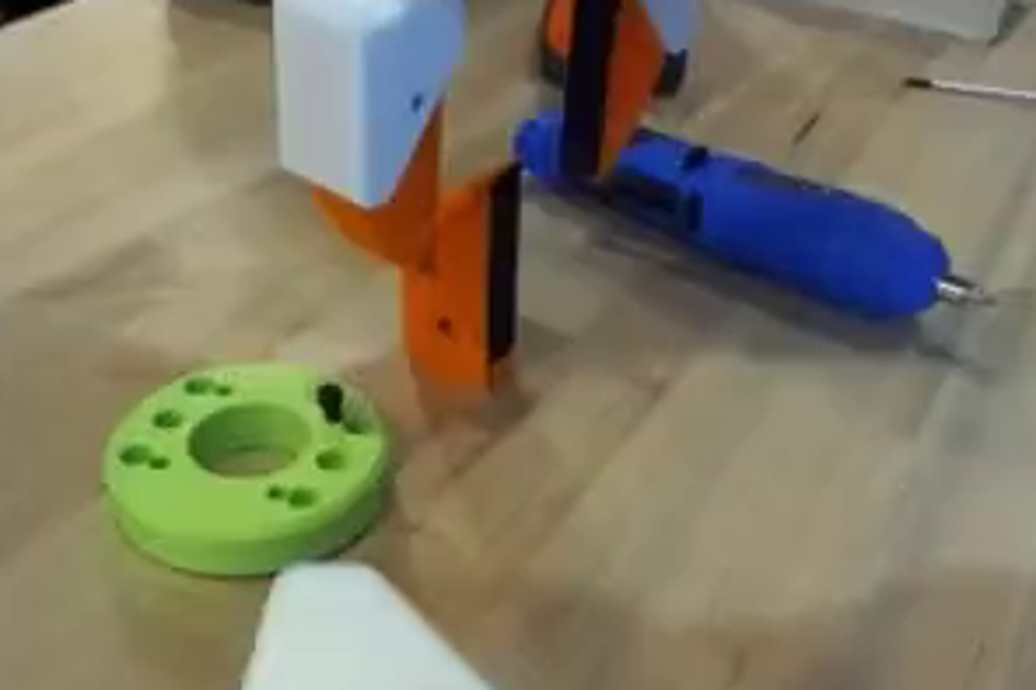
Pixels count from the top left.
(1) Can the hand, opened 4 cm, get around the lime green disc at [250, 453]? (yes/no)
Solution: No
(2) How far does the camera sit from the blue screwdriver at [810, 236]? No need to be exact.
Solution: About 52 cm from the camera.
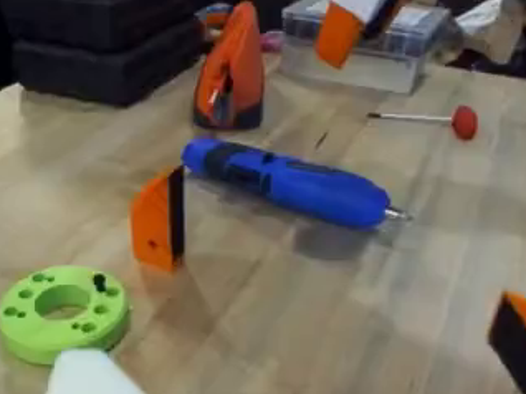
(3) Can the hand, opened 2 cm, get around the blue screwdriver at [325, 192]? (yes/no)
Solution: No
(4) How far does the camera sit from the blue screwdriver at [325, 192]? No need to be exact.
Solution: About 52 cm from the camera.
